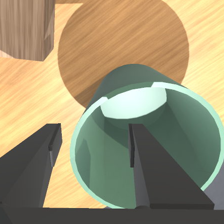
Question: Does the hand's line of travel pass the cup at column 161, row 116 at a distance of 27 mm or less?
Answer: No.

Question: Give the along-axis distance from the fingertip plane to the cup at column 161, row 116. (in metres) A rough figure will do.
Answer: 0.09 m from the fingertips.

